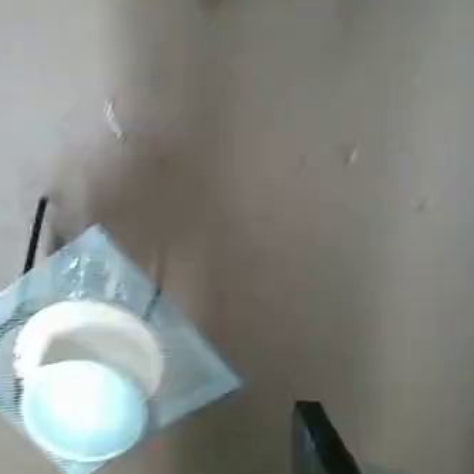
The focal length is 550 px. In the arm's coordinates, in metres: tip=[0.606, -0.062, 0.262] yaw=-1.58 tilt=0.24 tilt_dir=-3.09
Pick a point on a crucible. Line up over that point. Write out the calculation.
Crucible: at (83, 382)
Spot straight below the gripper: (151, 171)
Error right in the picture ≈ -0.034 m
Error up in the picture ≈ -0.074 m
Picture right, in the arm's axes = (cos(yaw), sin(yaw)) = (cos(-1.58), sin(-1.58)) = (-0.009, -1.000)
Picture up, in the arm's axes = (-sin(yaw), cos(yaw)) = (1.000, -0.009)
Move = error right × picture right + error up × picture up = -0.034 × (-0.009, -1.000) + (-0.074) × (1.000, -0.009) = (-0.074, 0.035) m
New position = tip + move = (0.606, -0.062) + (-0.074, 0.035) = (0.532, -0.027) m
Length of the move = √((-0.074)² + 0.035²) = 0.082 m
Lined up already (within 0.02 m)? 0.082 ≥ 0.02, so no
